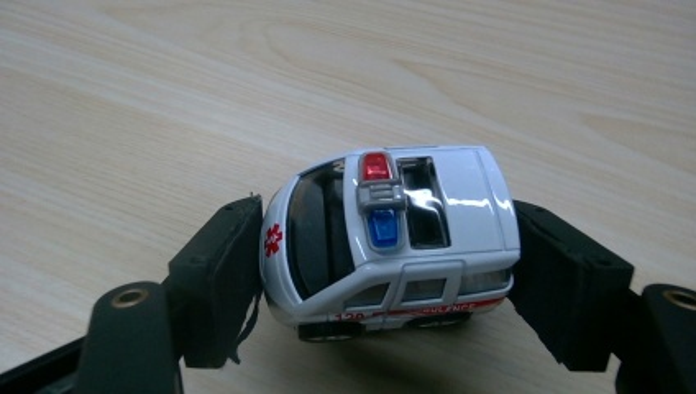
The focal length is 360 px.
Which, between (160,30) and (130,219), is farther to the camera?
(160,30)

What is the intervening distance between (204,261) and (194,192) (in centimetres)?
8.1

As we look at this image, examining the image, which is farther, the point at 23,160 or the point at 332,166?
the point at 23,160

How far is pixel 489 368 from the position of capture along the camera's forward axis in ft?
0.352

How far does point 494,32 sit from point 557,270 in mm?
155

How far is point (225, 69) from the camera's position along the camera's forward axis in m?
0.168

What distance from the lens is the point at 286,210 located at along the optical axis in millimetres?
80

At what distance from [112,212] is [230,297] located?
0.302ft

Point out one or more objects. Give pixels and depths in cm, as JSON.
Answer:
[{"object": "little toy ambulance", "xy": [393, 238], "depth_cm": 6.7}]

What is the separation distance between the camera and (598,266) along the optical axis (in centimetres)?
6.2

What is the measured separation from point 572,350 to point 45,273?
0.156 m

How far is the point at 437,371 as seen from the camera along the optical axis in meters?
0.107

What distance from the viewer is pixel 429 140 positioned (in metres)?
0.149

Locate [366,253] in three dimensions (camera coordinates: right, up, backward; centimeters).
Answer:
(0.4, -1.1, -6.9)

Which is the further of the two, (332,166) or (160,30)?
(160,30)

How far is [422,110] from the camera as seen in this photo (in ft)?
0.513

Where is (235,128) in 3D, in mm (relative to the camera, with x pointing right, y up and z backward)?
(-48, 29, -152)

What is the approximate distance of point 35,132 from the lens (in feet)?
0.494
